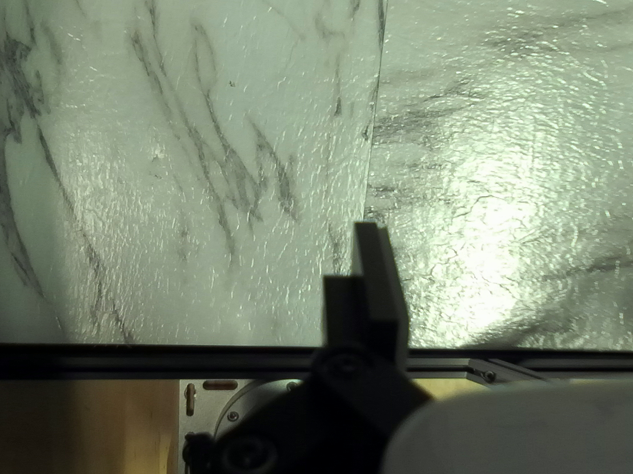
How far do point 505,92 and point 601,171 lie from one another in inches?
4.39

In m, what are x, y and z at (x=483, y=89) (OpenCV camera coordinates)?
(0.130, -0.116, 0.488)

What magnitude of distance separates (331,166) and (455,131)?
10.3cm

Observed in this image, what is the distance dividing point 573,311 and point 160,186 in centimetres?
37.4

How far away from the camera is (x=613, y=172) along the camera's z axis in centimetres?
52.4

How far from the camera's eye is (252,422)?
0.095 metres

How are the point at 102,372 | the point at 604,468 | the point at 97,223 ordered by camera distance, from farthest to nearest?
1. the point at 102,372
2. the point at 97,223
3. the point at 604,468

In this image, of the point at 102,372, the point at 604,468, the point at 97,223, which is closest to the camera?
the point at 604,468

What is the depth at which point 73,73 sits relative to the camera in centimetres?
43.5

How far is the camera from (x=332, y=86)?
1.538ft

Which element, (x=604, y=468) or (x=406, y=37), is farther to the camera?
(x=406, y=37)

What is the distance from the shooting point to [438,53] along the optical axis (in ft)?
1.559

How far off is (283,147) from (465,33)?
0.163m

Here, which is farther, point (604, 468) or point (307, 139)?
point (307, 139)

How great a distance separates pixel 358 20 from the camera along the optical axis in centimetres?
45.9

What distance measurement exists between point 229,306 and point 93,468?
0.616 feet

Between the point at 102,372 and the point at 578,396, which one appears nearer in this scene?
the point at 578,396

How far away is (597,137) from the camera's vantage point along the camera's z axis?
514mm

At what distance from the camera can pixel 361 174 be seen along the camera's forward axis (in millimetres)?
490

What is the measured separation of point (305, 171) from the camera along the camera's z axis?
48.3 centimetres

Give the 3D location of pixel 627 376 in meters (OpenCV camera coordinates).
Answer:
(0.284, 0.128, 0.566)

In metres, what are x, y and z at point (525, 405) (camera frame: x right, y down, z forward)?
(0.025, 0.020, 0.074)

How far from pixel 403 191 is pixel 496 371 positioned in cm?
18.2
